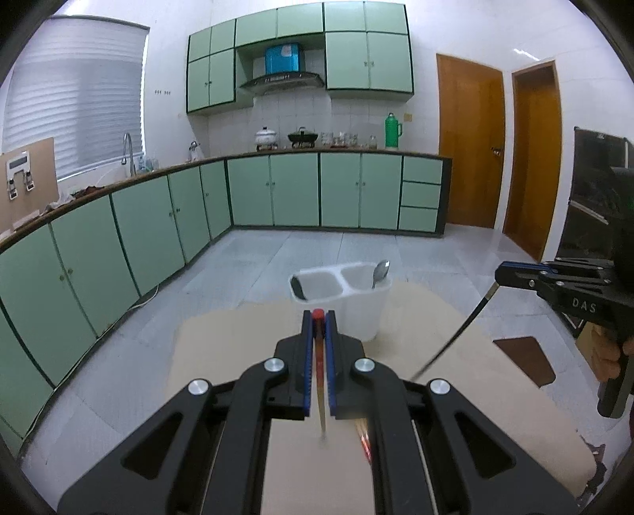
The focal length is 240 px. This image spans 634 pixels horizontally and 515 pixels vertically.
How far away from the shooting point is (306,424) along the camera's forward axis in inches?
10.50

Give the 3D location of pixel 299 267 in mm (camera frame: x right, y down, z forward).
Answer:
(-134, 58, 1724)

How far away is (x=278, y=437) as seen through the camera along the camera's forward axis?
0.815ft

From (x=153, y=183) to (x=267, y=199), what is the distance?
3.863 feet

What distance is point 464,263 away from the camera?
169.7 centimetres

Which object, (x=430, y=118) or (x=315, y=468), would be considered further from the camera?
(x=430, y=118)

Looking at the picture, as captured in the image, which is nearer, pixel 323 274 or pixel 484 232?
pixel 323 274

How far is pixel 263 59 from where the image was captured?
6.719 ft

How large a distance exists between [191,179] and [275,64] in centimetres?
146.4

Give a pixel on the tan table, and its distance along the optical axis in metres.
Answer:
[222, 349], 0.387 metres

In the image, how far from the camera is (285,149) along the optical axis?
2.09 metres

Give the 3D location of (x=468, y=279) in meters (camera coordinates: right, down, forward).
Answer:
(1.069, 0.143, 1.488)

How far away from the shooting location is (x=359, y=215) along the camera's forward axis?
7.248 feet

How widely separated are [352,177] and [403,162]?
47.7 centimetres

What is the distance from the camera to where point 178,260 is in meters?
1.61

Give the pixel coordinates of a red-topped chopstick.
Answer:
(319, 380)

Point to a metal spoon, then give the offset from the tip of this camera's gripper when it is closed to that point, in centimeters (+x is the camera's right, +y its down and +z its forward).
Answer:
(381, 273), offset (10.0, -1.3, 24.2)

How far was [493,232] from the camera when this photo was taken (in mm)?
2351

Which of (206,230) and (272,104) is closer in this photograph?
(206,230)

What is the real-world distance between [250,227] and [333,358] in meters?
2.56
